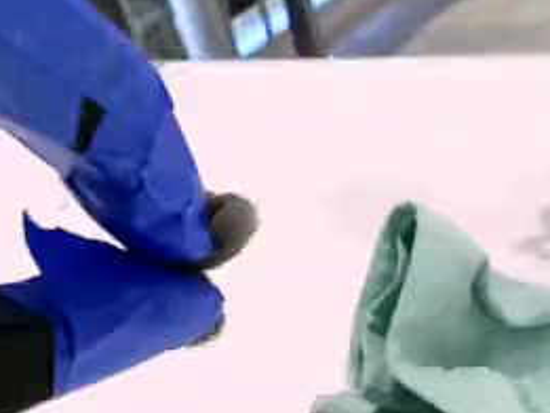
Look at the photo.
Which is the far one, pixel 171,384 or pixel 426,129? Pixel 426,129.
Estimate the camera's range to pixel 369,192. Answer in meters. Approx. 0.569 m.
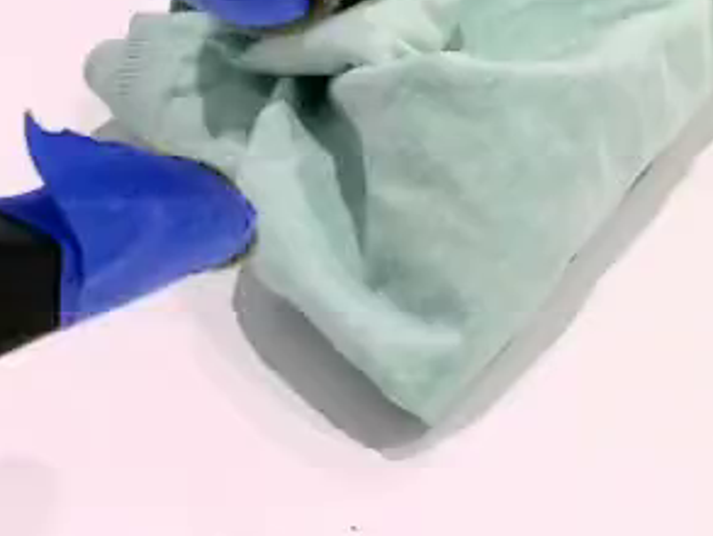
Which is the far one, pixel 13,159 or pixel 529,330? Pixel 13,159.
Estimate the camera's range to pixel 337,359. Answer in meters. Approx. 0.229 m.
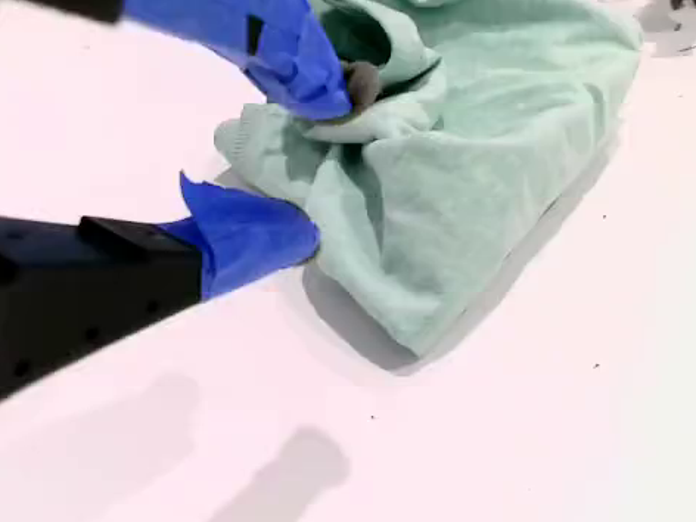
Which is the far one, pixel 630,348 or pixel 667,6? Pixel 667,6.
Estimate the camera's range to pixel 569,354. Answer in meters. Approx. 0.196 m.
